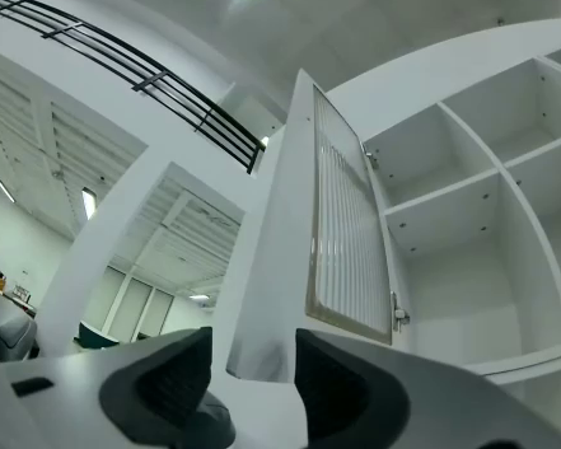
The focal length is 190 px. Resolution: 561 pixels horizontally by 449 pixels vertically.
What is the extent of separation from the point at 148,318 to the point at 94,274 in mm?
5976

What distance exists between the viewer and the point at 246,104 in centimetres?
337.4

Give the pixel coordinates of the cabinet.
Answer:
[476,190]

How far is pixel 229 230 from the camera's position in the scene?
8.295 feet

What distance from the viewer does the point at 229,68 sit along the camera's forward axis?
284.2 centimetres

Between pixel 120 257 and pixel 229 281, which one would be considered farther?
pixel 120 257

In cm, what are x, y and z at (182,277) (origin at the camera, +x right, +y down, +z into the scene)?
(-248.6, 137.3, 439.2)

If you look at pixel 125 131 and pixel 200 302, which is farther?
pixel 200 302

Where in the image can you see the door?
[342,229]

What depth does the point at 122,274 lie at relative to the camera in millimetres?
4662

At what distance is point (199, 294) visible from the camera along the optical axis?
5179mm

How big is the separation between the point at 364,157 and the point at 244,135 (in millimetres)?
2362

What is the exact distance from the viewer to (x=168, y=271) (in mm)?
4164

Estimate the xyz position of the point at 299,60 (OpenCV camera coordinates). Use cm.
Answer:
(46.1, -312.4, 309.5)

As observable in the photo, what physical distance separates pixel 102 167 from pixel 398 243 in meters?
2.929

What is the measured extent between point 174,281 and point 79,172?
3762 mm

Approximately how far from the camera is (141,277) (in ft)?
15.634

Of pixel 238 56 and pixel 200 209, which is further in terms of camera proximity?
pixel 238 56

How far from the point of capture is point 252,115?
11.572ft
